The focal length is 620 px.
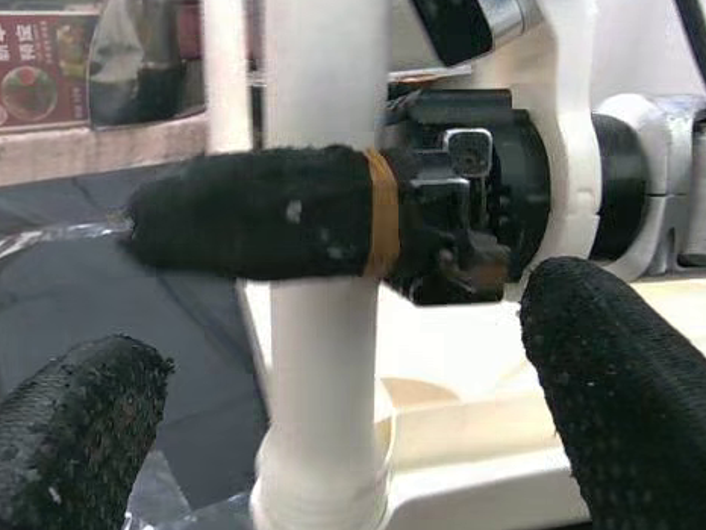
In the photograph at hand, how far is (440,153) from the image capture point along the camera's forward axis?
153 mm

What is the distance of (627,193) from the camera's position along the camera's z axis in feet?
0.623

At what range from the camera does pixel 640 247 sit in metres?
0.200

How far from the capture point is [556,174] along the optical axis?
0.579 ft

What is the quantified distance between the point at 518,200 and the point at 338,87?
58mm

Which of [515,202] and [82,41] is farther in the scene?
[82,41]

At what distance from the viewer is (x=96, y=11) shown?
111.7cm

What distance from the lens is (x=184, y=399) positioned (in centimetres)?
38.5

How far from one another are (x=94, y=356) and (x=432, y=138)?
117 mm

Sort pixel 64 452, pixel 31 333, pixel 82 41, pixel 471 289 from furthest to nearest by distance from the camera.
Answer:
pixel 82 41 > pixel 31 333 > pixel 471 289 > pixel 64 452

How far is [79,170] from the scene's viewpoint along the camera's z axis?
1146 millimetres

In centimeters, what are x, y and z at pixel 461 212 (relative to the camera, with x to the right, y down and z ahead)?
(2.6, -1.2, 15.0)

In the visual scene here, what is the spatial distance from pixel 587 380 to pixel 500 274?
72 millimetres

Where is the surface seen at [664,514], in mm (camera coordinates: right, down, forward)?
(34, 27, 68)

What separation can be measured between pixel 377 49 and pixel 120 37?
1.148 meters

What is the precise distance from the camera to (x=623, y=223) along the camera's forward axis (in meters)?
0.194

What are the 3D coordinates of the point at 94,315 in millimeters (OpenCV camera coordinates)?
(-206, 41, 479)

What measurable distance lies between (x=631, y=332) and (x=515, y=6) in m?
0.110

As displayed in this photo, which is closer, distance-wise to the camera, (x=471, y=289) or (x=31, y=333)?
(x=471, y=289)

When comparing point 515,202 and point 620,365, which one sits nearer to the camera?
point 620,365

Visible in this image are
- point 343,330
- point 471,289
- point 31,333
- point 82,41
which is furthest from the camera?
point 82,41

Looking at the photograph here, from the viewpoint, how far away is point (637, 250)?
201mm

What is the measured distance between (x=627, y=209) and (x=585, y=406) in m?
0.124
